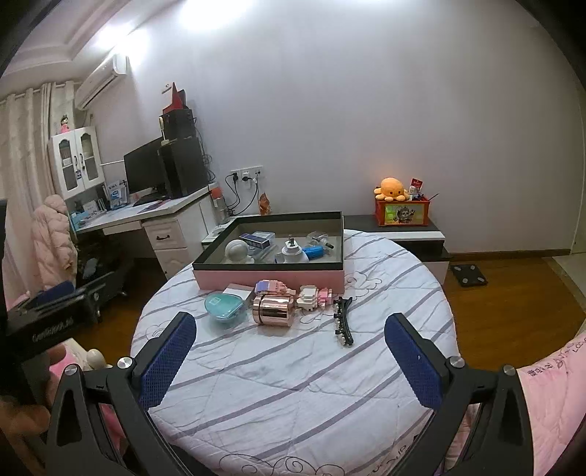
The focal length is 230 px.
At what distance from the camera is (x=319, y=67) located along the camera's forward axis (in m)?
1.054

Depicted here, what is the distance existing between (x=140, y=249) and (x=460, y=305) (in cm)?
293.3

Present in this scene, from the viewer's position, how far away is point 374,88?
1.054 metres

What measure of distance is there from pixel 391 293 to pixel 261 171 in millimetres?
1335

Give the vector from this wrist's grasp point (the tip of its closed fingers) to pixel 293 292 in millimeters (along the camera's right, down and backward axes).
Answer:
(6, 29, -223)

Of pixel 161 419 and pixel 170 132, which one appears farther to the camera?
pixel 170 132

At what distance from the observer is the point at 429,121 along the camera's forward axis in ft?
3.495

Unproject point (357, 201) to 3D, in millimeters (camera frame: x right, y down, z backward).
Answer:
(459, -327, -1444)

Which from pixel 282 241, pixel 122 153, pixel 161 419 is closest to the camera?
pixel 161 419

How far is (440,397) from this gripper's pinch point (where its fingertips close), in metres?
0.093

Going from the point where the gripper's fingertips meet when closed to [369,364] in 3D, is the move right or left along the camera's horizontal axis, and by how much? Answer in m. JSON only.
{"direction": "right", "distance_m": 0.095}

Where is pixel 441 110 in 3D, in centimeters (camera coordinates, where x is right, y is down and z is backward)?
(99.5, -91.3, -99.9)

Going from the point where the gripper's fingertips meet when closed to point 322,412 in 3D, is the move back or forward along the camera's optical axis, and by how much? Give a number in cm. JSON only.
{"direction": "forward", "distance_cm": 6.3}

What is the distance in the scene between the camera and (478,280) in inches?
46.89

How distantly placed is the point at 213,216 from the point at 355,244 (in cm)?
124.9

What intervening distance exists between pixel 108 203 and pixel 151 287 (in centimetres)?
110.8

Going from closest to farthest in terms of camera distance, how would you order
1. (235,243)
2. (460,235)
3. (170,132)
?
(235,243)
(170,132)
(460,235)

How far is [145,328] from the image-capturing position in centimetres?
33.2

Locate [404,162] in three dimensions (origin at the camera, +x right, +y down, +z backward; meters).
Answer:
(0.752, -0.571, -1.247)

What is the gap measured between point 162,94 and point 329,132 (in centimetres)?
116.3

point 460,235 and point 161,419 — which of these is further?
point 460,235

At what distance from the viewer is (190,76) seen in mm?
1178

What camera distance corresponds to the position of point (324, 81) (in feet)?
3.598

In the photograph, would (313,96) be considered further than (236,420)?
Yes

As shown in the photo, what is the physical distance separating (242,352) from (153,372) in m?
0.236

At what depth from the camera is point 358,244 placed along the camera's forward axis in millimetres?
489

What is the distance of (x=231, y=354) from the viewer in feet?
0.914
